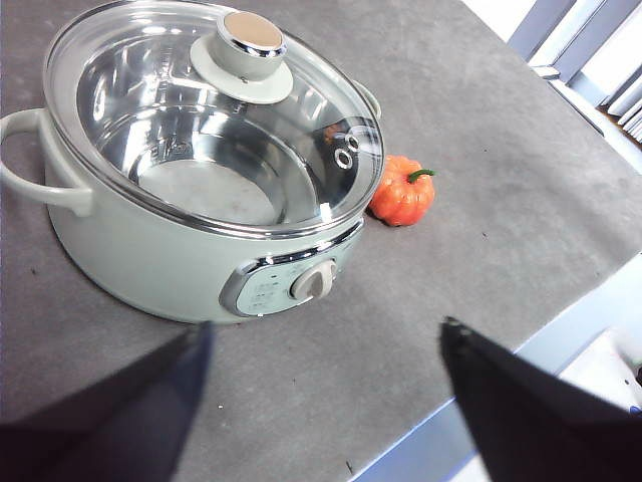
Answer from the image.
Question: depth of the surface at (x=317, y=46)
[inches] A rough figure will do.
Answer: roughly 27 in

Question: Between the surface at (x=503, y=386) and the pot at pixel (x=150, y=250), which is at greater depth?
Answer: the pot at pixel (x=150, y=250)

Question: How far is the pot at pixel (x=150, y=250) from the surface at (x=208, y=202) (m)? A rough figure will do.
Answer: roughly 0.16 m

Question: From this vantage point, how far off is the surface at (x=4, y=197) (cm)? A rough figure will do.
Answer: roughly 37 cm

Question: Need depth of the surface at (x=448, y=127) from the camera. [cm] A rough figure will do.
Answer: roughly 70 cm

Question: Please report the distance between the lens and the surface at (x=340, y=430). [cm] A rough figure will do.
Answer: roughly 36 cm

